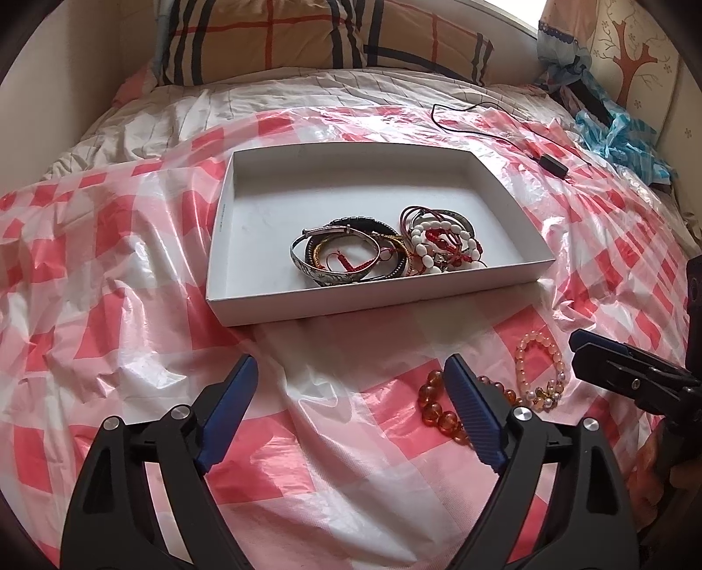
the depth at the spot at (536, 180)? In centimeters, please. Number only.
30.3

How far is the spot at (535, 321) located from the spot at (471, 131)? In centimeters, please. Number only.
41.6

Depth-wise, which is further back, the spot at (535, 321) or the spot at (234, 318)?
spot at (535, 321)

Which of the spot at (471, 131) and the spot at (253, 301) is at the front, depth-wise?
spot at (253, 301)

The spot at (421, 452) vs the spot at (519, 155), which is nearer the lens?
spot at (421, 452)

